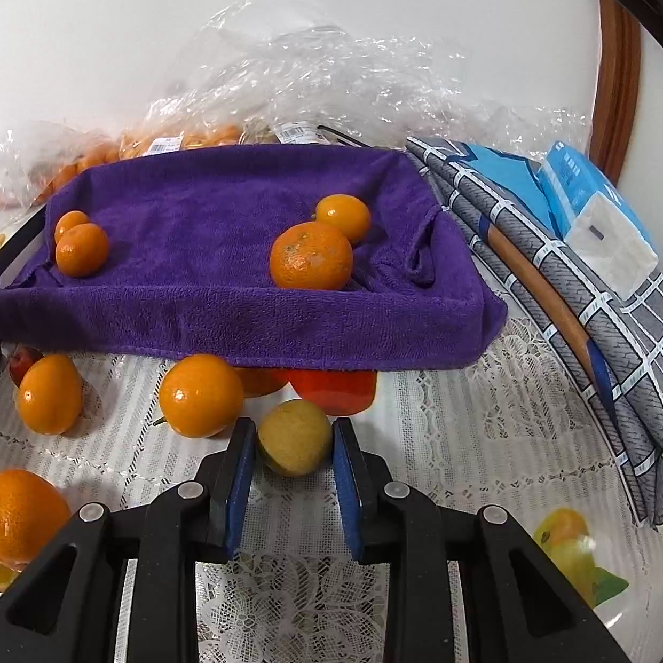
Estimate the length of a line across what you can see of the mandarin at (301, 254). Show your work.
Real size ≈ 4.0 cm
Edge pixels: (270, 253), (352, 257)
Size in the image = √((352 - 270)² + (257 - 253)²) = 82 px
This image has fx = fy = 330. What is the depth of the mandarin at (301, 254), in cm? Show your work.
Distance = focal length × real size / size in the image = 330 × 4.0 / 82 = 16.1 cm
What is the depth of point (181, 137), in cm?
30.9
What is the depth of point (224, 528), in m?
0.07
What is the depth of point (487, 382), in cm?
13.7
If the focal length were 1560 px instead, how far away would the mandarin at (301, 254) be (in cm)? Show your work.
Distance = focal length × real size / size in the image = 1560 × 4.0 / 82 = 76.1 cm
